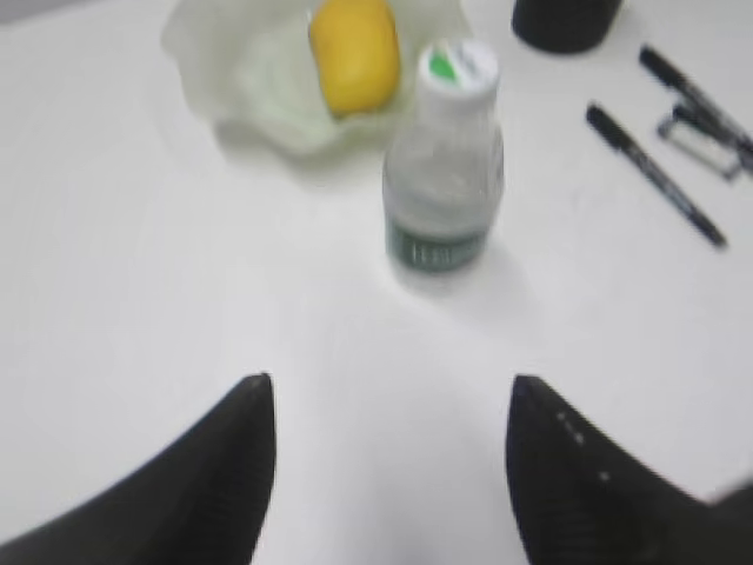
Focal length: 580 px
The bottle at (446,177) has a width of 0.053 m.
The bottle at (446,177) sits 0.248 m from the camera.
